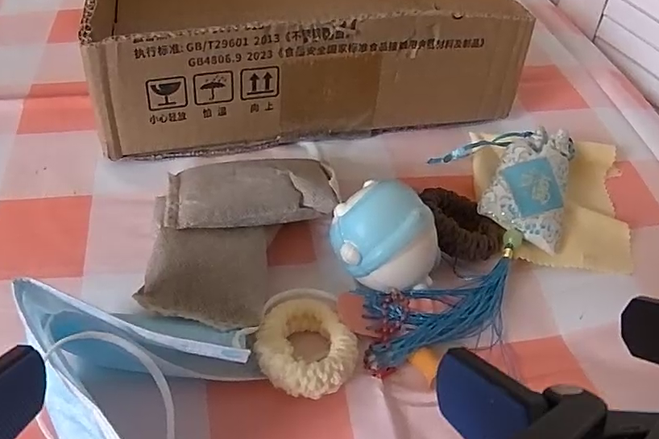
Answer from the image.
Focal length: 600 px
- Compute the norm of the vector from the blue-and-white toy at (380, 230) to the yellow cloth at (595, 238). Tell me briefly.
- About 138 millimetres, straight-line.
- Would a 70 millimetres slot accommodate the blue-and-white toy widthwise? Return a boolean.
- True
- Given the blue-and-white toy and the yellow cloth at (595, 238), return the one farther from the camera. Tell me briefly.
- The yellow cloth lies farther out.
